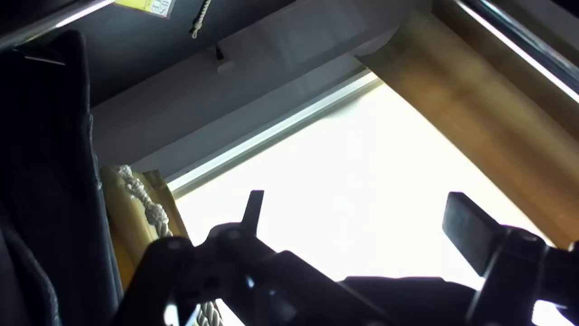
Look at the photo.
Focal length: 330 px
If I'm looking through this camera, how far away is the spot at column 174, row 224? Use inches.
about 40.4 inches
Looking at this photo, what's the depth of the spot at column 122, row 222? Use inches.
about 34.1 inches
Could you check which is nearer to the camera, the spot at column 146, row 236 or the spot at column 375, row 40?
the spot at column 146, row 236
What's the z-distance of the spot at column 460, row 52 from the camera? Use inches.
about 42.3 inches
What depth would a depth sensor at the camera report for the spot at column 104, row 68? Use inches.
about 44.4 inches
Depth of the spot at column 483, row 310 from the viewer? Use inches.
about 2.9 inches
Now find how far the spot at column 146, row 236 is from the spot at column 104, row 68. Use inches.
about 25.1 inches
